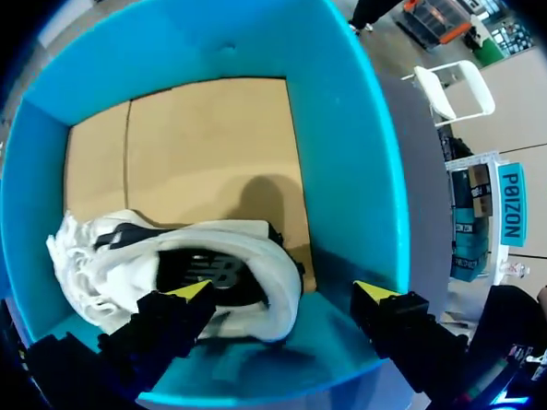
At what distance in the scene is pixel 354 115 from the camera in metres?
0.102

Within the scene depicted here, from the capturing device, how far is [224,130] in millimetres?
202

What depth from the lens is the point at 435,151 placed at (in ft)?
0.872

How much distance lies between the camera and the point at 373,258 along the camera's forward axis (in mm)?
103

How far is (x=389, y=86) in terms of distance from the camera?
0.835 feet

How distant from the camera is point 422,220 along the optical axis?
0.817 ft

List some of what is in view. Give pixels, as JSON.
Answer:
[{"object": "shoe", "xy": [143, 250]}]

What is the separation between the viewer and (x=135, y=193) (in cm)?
18.3

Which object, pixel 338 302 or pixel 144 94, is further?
pixel 144 94

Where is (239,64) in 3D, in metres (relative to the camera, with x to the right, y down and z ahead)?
(-0.042, -0.165, 0.181)

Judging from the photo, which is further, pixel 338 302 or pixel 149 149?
pixel 149 149

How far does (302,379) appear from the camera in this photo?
3.07 inches

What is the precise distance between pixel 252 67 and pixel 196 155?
0.124 meters

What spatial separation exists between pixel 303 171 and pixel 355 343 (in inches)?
6.69

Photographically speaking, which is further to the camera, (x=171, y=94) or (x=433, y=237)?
(x=433, y=237)

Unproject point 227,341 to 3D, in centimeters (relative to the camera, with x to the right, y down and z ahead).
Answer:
(-3.9, 11.0, 12.6)

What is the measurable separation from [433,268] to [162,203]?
434mm

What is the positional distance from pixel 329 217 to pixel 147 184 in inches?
7.72
